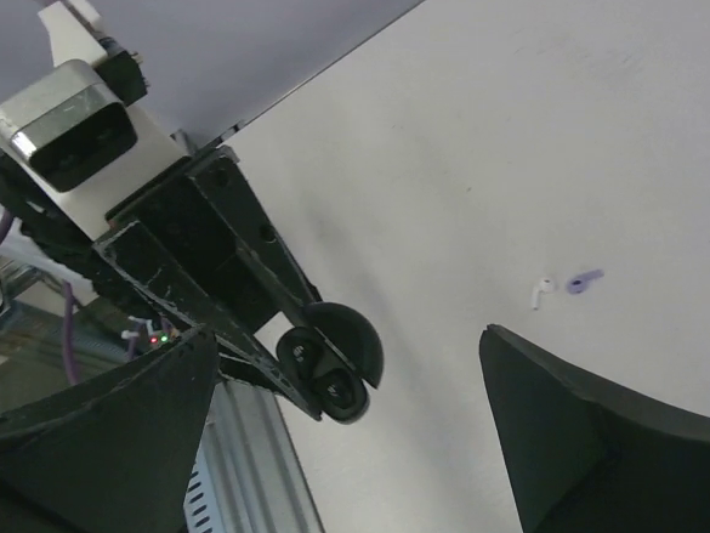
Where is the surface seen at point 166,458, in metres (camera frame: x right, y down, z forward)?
(-0.044, 0.044, 0.107)

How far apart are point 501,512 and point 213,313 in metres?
0.278

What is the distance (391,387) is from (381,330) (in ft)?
0.184

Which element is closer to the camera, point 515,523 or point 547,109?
point 515,523

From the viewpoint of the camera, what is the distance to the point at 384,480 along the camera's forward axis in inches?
15.51

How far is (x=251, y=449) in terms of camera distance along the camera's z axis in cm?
45.3

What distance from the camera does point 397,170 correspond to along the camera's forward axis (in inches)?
20.77

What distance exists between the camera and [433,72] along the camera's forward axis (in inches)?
22.36

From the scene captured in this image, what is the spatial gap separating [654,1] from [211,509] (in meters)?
0.678

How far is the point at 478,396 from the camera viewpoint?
1.293 ft

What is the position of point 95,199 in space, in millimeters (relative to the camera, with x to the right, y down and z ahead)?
(-118, -30, 213)

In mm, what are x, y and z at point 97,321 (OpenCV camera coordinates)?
(-334, 71, 606)

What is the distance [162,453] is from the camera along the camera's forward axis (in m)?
0.104

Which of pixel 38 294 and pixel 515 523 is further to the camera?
pixel 38 294

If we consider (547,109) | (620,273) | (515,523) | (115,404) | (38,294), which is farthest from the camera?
(38,294)

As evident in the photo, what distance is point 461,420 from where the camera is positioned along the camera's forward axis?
391 mm

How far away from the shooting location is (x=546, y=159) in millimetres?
464

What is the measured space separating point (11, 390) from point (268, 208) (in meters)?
0.444

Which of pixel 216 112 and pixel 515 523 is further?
pixel 216 112

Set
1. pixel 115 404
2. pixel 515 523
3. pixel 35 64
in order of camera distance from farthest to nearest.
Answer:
pixel 35 64
pixel 515 523
pixel 115 404

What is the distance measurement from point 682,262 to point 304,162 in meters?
0.409

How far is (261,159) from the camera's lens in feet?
2.030

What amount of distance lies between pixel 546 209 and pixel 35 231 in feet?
1.340
